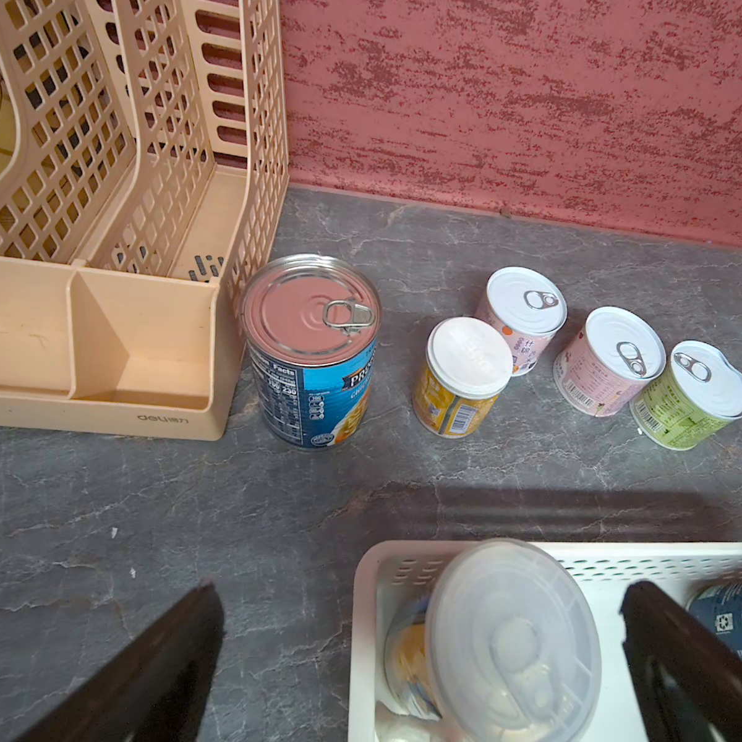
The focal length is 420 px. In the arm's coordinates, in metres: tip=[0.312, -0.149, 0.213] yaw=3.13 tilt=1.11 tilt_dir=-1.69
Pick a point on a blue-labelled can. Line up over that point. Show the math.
Blue-labelled can: at (308, 305)
Spot straight below the gripper: (367, 649)
Gap right in the image ≈ -0.052 m
Gap up in the image ≈ 0.169 m
Image right, in the arm's axes = (cos(yaw), sin(yaw)) = (cos(3.13), sin(3.13)) = (-1.000, 0.012)
Image up, in the arm's axes = (-sin(yaw), cos(yaw)) = (-0.012, -1.000)
Move = gap right × image right + gap up × image up = -0.052 × (-1.000, 0.012) + 0.169 × (-0.012, -1.000) = (0.050, -0.170) m
Target = tip + move = (0.312, -0.149) + (0.050, -0.170) = (0.362, -0.319) m
Length of the move = √(0.050² + (-0.170)²) = 0.177 m
Lined up to begin with (within 0.02 m)? 0.177 ≥ 0.02, so no
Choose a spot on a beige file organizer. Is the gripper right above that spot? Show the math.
Beige file organizer: at (131, 326)
Spot straight below the gripper: (367, 649)
Gap right in the image ≈ -0.179 m
Gap up in the image ≈ 0.183 m
Image right, in the arm's axes = (cos(yaw), sin(yaw)) = (cos(3.13), sin(3.13)) = (-1.000, 0.012)
Image up, in the arm's axes = (-sin(yaw), cos(yaw)) = (-0.012, -1.000)
Move = gap right × image right + gap up × image up = -0.179 × (-1.000, 0.012) + 0.183 × (-0.012, -1.000) = (0.177, -0.185) m
Target = tip + move = (0.312, -0.149) + (0.177, -0.185) = (0.489, -0.334) m
Length of the move = √(0.177² + (-0.185)²) = 0.256 m
Lined up (within 0.02 m)? 0.256 ≥ 0.02, so no
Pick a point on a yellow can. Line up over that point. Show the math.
Yellow can: at (465, 377)
Spot straight below the gripper: (367, 649)
Gap right in the image ≈ 0.059 m
Gap up in the image ≈ 0.156 m
Image right, in the arm's axes = (cos(yaw), sin(yaw)) = (cos(3.13), sin(3.13)) = (-1.000, 0.012)
Image up, in the arm's axes = (-sin(yaw), cos(yaw)) = (-0.012, -1.000)
Move = gap right × image right + gap up × image up = 0.059 × (-1.000, 0.012) + 0.156 × (-0.012, -1.000) = (-0.061, -0.155) m
Target = tip + move = (0.312, -0.149) + (-0.061, -0.155) = (0.251, -0.304) m
Length of the move = √((-0.061)² + (-0.155)²) = 0.167 m
Lined up to begin with (within 0.02 m)? 0.167 ≥ 0.02, so no
